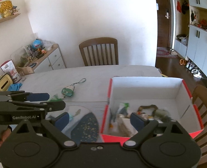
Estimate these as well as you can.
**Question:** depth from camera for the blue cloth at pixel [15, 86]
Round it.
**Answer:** I'd say 62 cm.

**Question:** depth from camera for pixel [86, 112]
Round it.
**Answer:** I'd say 40 cm.

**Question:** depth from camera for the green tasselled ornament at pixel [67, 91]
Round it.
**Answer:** I'd say 46 cm.

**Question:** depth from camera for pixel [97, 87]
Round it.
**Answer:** I'd say 51 cm.

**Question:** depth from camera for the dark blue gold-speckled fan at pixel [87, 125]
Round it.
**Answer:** I'd say 35 cm.

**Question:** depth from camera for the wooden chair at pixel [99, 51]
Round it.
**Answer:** I'd say 125 cm.

